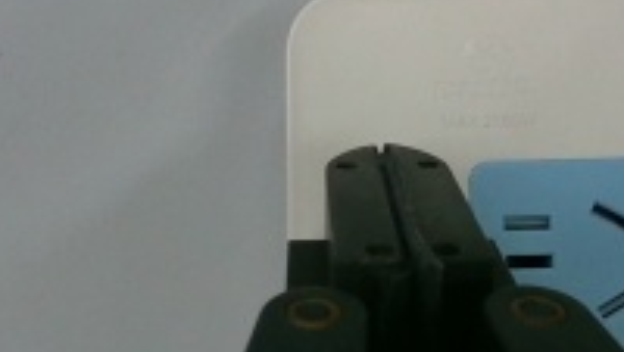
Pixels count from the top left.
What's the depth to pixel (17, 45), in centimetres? 15.9
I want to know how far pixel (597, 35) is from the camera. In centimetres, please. 11.8
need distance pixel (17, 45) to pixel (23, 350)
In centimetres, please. 7.0
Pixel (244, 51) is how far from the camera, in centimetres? 15.4
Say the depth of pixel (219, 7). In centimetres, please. 15.6
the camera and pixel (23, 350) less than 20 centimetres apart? yes
